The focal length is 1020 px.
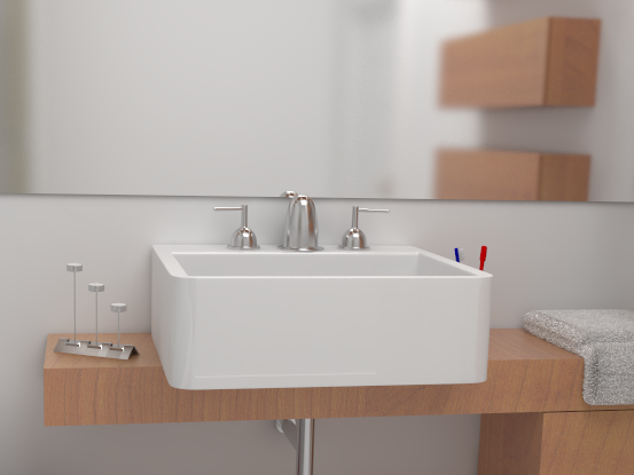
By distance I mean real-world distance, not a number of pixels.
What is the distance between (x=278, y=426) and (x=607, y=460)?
0.79m

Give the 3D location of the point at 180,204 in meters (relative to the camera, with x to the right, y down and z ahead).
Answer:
(-0.33, -0.08, 2.43)

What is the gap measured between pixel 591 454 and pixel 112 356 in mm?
1119

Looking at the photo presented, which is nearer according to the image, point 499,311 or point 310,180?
point 310,180

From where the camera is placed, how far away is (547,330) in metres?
2.50

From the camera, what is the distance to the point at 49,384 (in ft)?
6.73

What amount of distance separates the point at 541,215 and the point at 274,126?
74cm

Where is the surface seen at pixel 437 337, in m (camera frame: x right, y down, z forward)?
(0.24, 0.20, 2.03)

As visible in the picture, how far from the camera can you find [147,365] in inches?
82.7

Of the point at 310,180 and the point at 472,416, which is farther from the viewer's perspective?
the point at 472,416

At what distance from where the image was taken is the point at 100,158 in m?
2.37

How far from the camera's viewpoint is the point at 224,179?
2.44m

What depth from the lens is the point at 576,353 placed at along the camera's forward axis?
2362mm

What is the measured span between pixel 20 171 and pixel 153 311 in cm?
45

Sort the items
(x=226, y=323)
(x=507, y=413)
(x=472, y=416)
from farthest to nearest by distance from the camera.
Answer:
(x=472, y=416) > (x=507, y=413) > (x=226, y=323)

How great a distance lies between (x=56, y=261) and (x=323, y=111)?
0.73m

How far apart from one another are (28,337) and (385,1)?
1175mm

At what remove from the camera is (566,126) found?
263 centimetres

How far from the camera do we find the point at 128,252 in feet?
7.92

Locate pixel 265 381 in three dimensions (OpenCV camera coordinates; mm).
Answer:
(-100, 281, 1960)

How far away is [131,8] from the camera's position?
2349 millimetres

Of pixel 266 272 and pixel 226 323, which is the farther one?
pixel 266 272

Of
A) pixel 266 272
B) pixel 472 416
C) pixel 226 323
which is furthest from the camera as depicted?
pixel 472 416
